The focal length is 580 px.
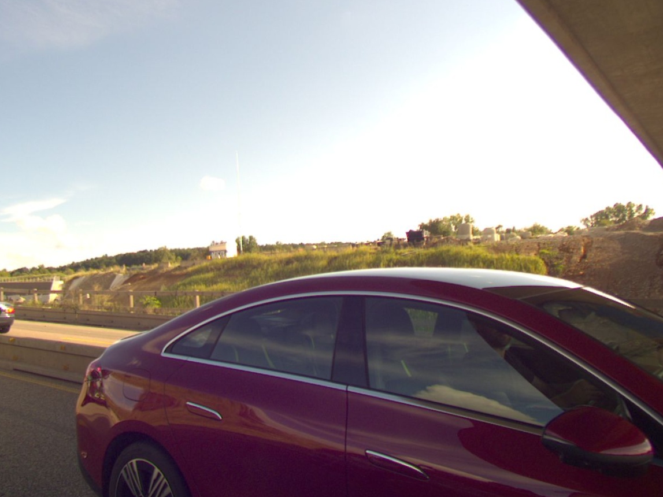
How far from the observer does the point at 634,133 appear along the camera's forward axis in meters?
22.4

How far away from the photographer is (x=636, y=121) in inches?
831

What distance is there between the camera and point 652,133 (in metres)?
23.1

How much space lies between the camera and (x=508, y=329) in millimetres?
3222

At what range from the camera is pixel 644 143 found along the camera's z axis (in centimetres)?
2431

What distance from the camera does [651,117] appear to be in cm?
2101

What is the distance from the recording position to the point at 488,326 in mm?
3231

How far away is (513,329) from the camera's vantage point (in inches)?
126
